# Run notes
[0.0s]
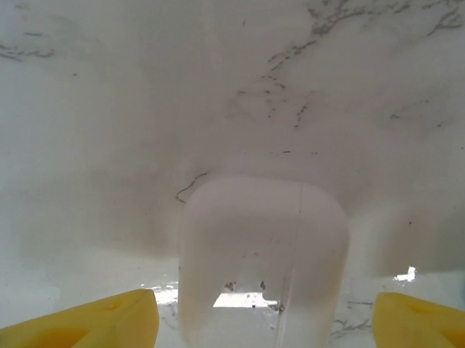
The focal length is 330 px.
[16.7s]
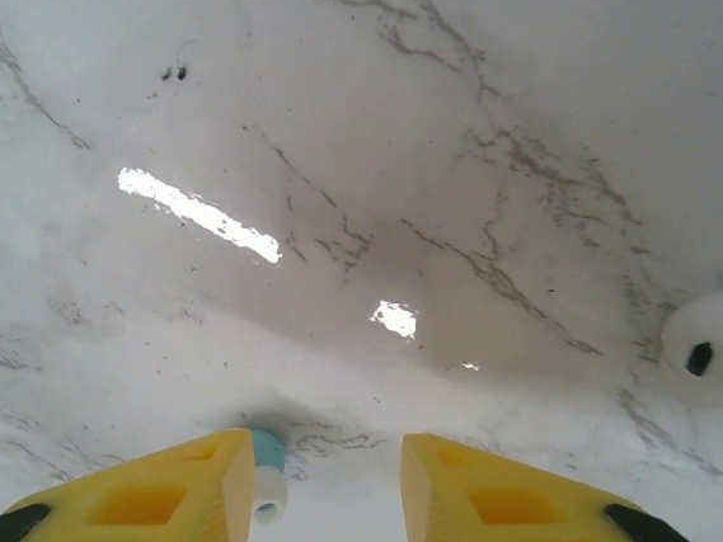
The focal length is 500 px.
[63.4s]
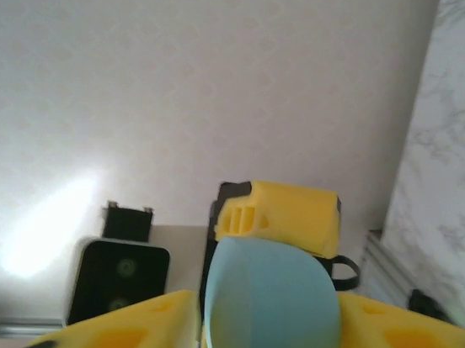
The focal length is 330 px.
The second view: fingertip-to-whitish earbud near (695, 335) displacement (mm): right: 59, then up: 26, then back: 2
